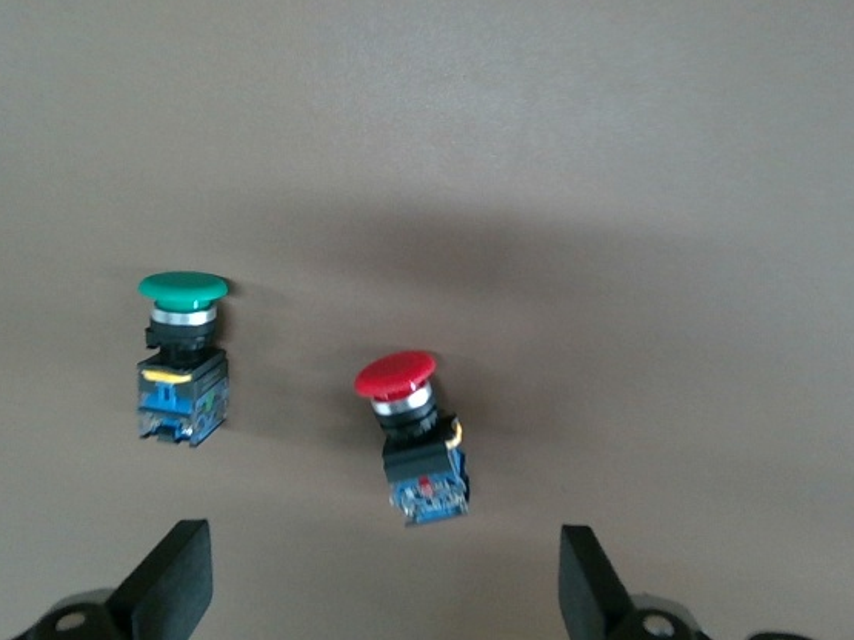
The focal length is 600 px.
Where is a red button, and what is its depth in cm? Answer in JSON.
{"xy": [397, 374], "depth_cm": 26.8}
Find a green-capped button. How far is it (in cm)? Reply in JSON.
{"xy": [174, 290], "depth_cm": 26.2}
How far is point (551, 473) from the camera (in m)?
0.302
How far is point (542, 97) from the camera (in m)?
0.256
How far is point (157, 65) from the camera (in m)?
0.267
